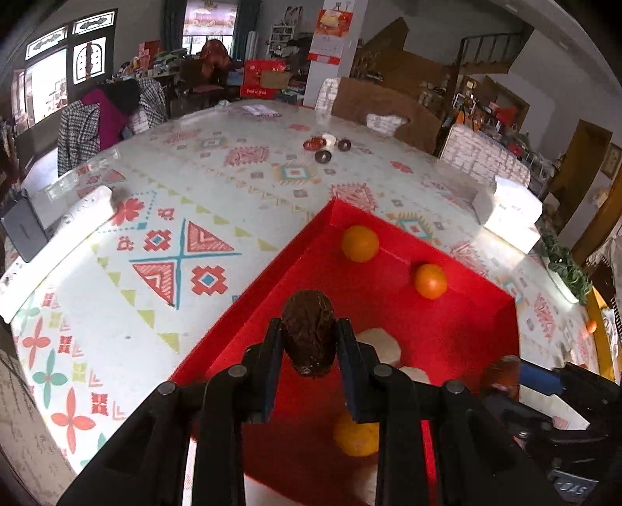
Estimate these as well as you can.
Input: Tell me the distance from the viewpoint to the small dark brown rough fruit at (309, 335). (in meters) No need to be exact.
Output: 0.11 meters
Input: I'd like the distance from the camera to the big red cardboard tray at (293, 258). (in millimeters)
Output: 203 millimeters
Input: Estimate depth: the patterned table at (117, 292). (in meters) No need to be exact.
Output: 0.16 meters
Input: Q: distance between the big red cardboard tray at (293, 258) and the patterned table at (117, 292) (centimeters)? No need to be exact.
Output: 16 centimeters
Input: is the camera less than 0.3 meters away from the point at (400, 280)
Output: yes
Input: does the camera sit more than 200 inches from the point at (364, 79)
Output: no
